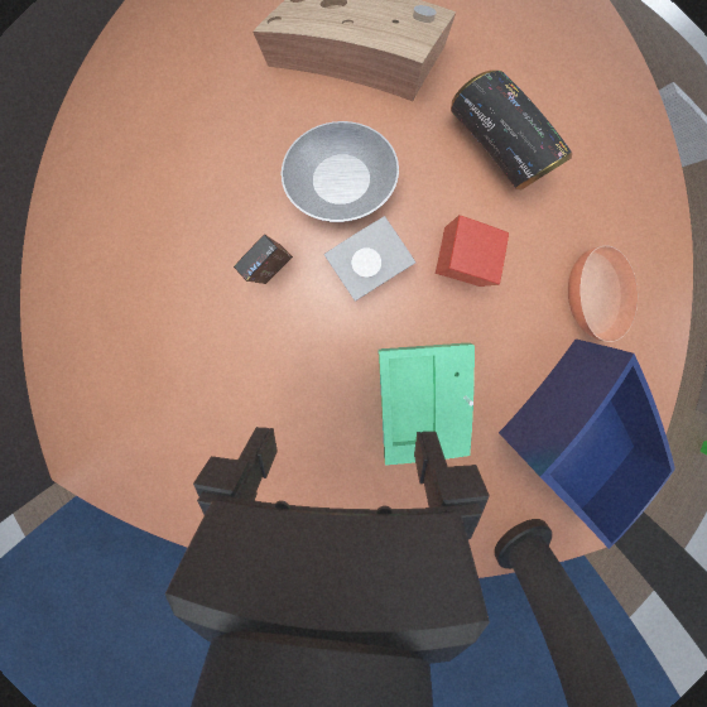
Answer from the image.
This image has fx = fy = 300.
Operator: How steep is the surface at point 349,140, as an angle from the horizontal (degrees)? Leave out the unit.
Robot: 41
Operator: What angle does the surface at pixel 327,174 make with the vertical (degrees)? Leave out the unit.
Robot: 90
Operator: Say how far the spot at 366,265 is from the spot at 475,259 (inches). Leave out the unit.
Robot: 4
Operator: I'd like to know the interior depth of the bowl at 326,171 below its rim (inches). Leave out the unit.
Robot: 1
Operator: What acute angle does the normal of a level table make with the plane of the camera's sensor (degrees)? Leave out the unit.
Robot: 80
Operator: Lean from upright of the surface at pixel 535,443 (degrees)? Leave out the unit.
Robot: 0
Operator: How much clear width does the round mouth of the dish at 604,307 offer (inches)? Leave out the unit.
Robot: 4
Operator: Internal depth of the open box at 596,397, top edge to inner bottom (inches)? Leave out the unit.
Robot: 3
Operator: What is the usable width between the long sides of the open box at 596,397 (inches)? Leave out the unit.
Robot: 5
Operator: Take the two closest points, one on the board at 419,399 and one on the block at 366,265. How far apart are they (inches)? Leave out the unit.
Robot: 2
